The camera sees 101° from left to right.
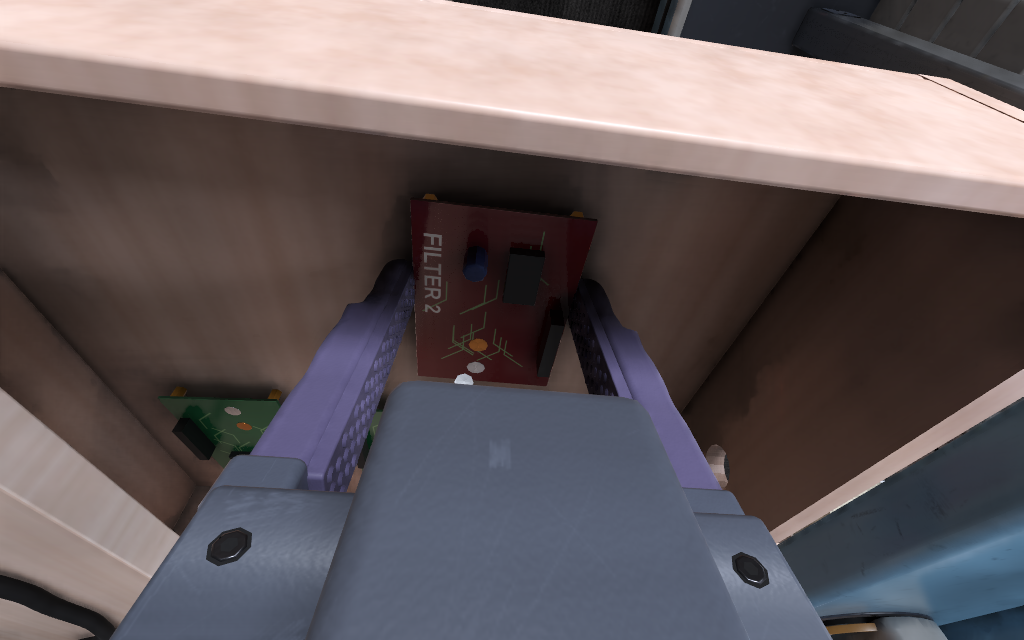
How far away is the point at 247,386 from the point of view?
22.7 cm

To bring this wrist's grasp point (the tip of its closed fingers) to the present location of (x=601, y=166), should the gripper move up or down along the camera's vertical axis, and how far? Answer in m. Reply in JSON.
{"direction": "up", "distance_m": 0.038}

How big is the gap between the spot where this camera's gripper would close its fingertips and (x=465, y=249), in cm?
2.7

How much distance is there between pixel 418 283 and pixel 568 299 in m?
0.056

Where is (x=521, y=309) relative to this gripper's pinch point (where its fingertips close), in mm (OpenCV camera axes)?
(11, 8, -2)

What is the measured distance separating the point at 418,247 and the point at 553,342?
6.2 cm

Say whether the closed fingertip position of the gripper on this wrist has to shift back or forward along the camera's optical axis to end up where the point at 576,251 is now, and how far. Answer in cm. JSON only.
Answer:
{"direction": "back", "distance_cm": 2.2}

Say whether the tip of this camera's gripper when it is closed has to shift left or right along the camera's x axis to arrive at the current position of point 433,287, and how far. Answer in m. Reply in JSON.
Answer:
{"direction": "left", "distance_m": 0.022}

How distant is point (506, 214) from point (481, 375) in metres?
0.084

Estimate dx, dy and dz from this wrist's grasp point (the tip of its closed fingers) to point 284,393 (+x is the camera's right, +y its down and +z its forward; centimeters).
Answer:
(-11.6, 5.2, 6.3)

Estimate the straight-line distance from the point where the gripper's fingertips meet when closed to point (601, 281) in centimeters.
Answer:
4.4

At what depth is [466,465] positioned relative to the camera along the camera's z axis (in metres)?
0.040

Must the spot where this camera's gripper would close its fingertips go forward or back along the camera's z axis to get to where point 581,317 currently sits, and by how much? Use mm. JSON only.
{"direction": "back", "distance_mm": 22}

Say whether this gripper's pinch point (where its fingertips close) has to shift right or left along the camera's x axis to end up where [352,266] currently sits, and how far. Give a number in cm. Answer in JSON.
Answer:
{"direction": "left", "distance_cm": 5.6}

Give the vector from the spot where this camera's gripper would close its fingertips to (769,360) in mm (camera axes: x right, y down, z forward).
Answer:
(113, 29, 8)

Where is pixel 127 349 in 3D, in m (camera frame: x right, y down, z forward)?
(-0.185, 0.014, 0.206)

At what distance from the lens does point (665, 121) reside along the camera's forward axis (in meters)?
0.067

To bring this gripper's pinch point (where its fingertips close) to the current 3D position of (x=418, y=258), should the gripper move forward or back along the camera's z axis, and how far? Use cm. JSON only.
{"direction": "back", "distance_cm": 1.9}

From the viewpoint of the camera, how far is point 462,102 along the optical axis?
0.062 metres

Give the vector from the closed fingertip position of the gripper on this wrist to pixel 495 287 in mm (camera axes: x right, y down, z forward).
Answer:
(1, 0, -10)
